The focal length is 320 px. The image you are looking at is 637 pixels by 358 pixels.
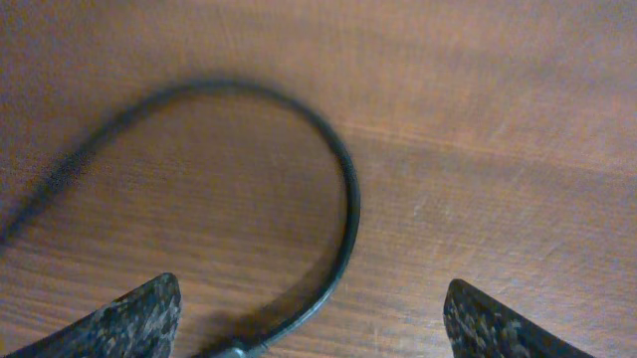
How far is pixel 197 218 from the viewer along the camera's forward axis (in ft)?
0.488

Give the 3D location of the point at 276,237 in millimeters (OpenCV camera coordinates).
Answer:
(-20, 26, 147)

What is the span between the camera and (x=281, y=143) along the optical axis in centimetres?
15.6

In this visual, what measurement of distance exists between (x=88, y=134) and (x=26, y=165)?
0.032 m

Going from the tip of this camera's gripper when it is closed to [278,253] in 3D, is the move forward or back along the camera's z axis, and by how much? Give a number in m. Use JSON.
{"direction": "forward", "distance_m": 0.050}

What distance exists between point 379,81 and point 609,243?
0.129m

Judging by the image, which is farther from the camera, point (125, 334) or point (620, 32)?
point (620, 32)

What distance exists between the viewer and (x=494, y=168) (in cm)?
15.2

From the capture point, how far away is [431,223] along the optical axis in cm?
14.7

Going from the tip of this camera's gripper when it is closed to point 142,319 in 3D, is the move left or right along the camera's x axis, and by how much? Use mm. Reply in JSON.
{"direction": "left", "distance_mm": 40}

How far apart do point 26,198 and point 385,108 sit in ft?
0.581

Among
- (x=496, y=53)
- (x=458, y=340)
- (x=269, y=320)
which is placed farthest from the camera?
(x=496, y=53)

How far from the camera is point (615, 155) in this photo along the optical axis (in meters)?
0.152

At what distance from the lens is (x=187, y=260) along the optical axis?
0.145 meters

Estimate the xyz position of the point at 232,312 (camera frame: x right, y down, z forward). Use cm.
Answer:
(-3.8, 5.8, 14.0)

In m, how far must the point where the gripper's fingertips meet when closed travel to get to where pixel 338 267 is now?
0.049

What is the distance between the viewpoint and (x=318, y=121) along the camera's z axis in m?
0.158

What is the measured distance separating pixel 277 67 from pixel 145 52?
0.069 m

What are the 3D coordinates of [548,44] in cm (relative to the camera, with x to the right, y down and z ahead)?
(11.8, -7.0, 16.4)

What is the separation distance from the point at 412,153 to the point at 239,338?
4.49 inches

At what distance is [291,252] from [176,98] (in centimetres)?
9.5

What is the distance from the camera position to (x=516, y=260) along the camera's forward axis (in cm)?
14.4

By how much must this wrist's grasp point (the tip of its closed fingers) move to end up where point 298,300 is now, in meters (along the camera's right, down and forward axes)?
(-0.008, 0.020, 0.046)

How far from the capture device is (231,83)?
16.2 centimetres

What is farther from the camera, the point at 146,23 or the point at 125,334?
the point at 146,23

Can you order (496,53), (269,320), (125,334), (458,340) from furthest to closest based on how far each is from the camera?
1. (496,53)
2. (269,320)
3. (458,340)
4. (125,334)

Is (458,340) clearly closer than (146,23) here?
Yes
